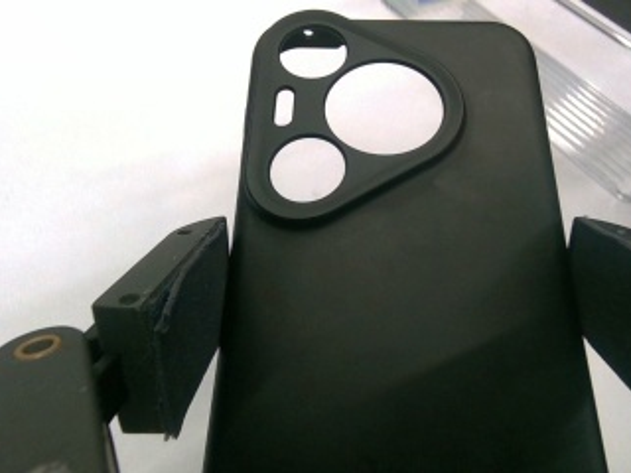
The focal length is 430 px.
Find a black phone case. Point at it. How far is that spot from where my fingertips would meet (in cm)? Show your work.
Where the fingertips would meet: at (391, 244), depth: about 11.2 cm
Black phone case: at (403, 367), depth: about 8.3 cm
Forward = object depth - fingertip depth = 8.3 - 11.2 = -2.9 cm
Right of the fingertips: about 0.0 cm
Down from the fingertips: about 2.3 cm
Straight-line distance = sqrt(forward^2 + right^2 + down^2) = sqrt((-2.9)^2 + 0.0^2 + 2.3^2) = 3.7 cm
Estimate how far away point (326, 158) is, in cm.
23.6
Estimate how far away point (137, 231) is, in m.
0.186
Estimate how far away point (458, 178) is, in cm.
9.5
